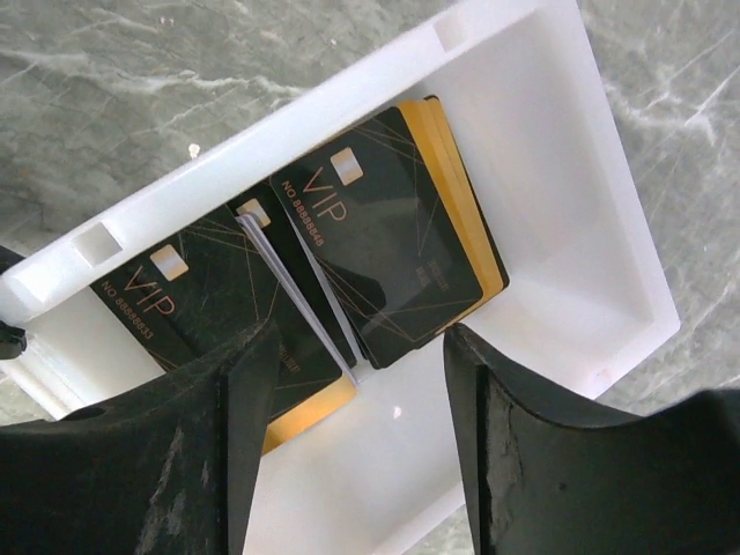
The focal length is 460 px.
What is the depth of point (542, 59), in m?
0.124
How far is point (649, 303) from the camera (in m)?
0.143
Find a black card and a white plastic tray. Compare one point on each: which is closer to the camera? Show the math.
Black card: at (361, 199), depth ~ 16.4 cm
White plastic tray: at (368, 480), depth ~ 18.5 cm
Compare the depths: 16.4 < 18.5
Closer to the camera: black card
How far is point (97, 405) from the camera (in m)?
0.082
